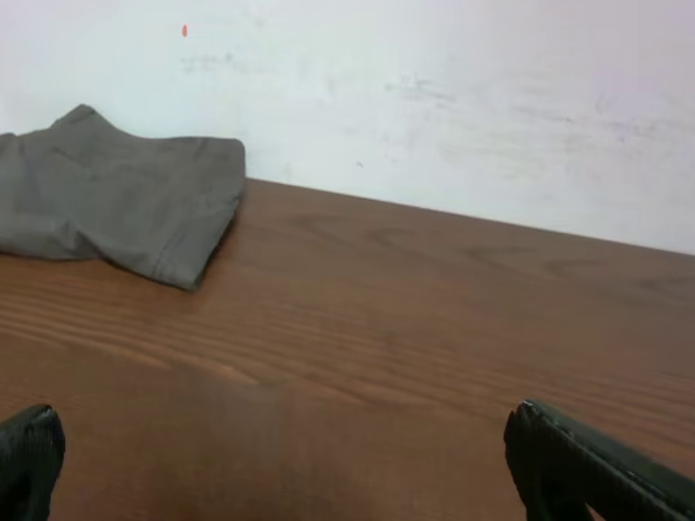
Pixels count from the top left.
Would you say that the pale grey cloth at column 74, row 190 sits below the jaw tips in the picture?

no

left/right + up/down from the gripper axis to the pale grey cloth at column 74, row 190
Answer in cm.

21.0 to the left / 6.9 down

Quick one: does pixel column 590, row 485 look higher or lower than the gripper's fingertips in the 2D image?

lower

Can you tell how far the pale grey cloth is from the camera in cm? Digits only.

46.6

